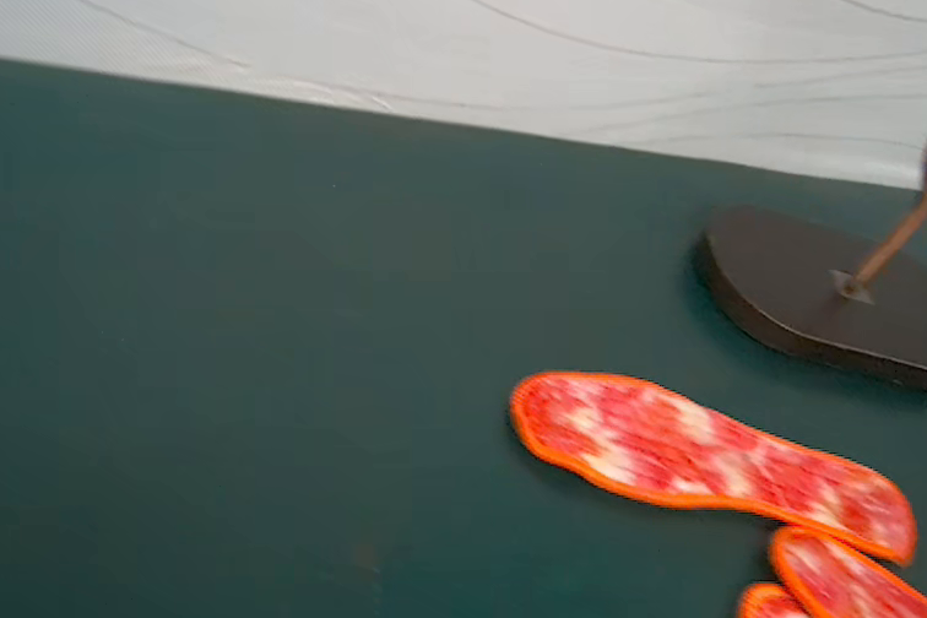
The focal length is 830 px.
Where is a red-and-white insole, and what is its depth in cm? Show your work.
Location: (660, 450)
Endpoints: (515, 391), (913, 548)
Apparent size = √((913 - 515)² + (548 - 391)²) = 428 px
Physical size ≈ 23.6 cm
Distance = focal length × physical size / apparent size = 830 × 23.6 / 428 = 45.8 cm
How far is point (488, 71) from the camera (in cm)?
55.1
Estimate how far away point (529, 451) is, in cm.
41.5
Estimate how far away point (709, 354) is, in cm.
50.6
